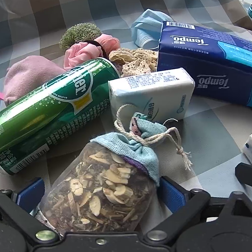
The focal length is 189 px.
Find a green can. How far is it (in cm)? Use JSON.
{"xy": [47, 115], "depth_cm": 14.8}
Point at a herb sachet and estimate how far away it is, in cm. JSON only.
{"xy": [100, 193], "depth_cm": 11.1}
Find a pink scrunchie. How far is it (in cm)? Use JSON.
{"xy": [90, 49], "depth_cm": 20.3}
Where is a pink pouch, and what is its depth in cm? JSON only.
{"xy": [27, 76], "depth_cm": 18.1}
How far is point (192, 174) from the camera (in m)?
0.149
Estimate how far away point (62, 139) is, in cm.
16.8
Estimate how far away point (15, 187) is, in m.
0.159
